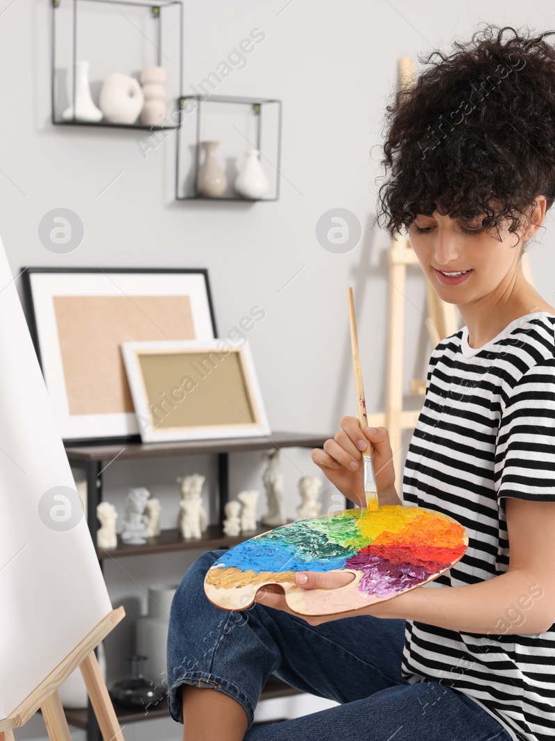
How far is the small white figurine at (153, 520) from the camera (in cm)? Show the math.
Opposite edges: (153, 497), (153, 537)
Physical span ≈ 10.3 cm
Apparent span = 537 - 497 = 40 px
Focal length ≈ 920 px
Distance = focal length * physical span / apparent span = 920 * 10.3 / 40 = 236.9 cm
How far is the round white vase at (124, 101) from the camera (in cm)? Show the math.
Opposite edges: (121, 73), (121, 123)
Physical span ≈ 12.9 cm
Apparent span = 123 - 73 = 50 px
Distance = focal length * physical span / apparent span = 920 * 12.9 / 50 = 237.4 cm
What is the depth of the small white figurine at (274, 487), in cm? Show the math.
Opposite edges: (273, 449), (273, 526)
Physical span ≈ 21.3 cm
Apparent span = 526 - 449 = 77 px
Distance = focal length * physical span / apparent span = 920 * 21.3 / 77 = 254.5 cm
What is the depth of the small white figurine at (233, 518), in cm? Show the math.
Opposite edges: (233, 500), (231, 536)
Physical span ≈ 9.8 cm
Apparent span = sqrt((233 - 231)^2 + (536 - 500)^2) = 36 px
Distance = focal length * physical span / apparent span = 920 * 9.8 / 36 = 250.4 cm
